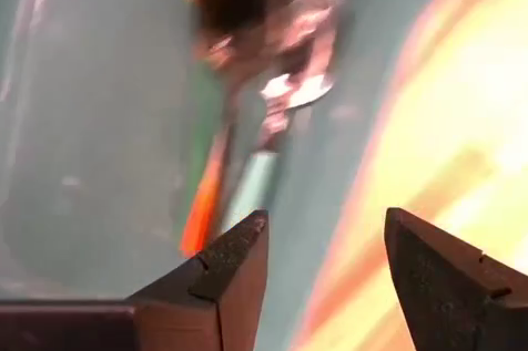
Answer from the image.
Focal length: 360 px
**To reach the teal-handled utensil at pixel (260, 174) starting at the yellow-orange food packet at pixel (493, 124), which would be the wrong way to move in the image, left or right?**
Right

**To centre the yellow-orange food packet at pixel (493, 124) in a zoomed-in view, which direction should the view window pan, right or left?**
Right

